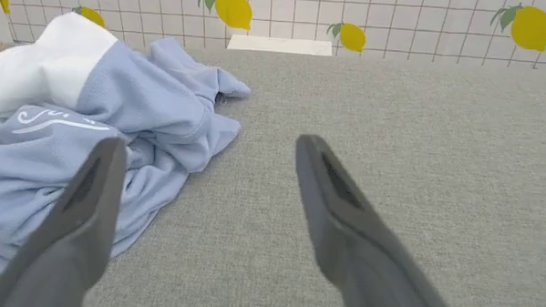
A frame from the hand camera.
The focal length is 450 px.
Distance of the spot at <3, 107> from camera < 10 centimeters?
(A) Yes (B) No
B
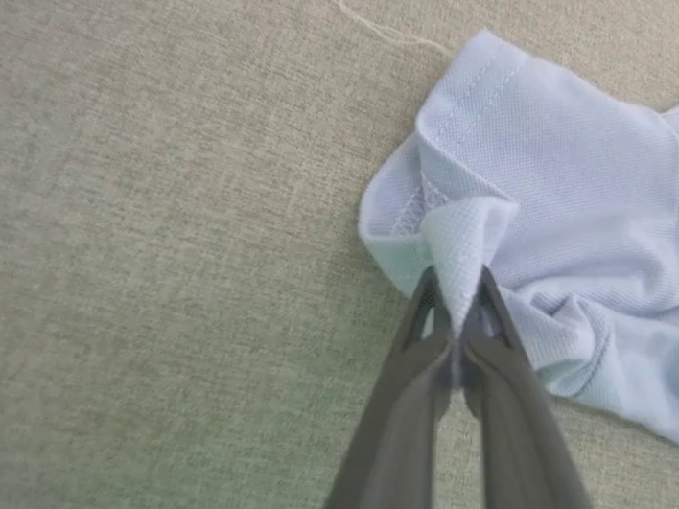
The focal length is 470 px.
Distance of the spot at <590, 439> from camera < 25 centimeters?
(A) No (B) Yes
B
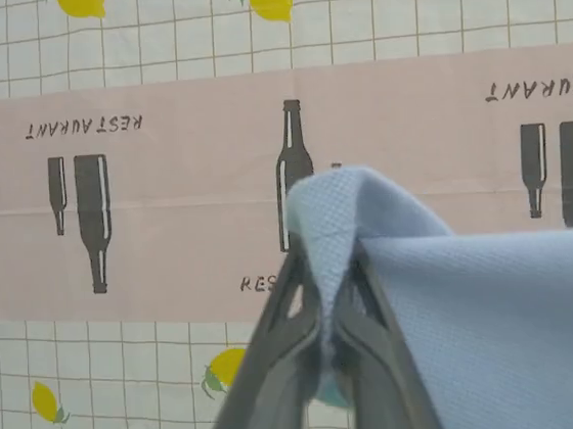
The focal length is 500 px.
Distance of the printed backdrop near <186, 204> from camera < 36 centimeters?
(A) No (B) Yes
A
